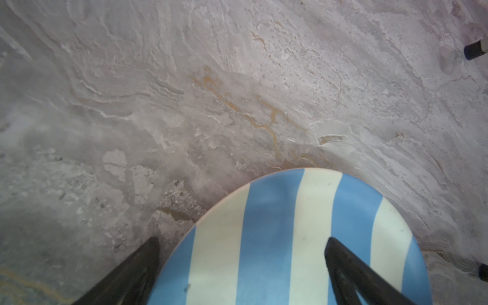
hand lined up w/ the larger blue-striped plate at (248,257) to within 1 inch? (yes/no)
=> Yes
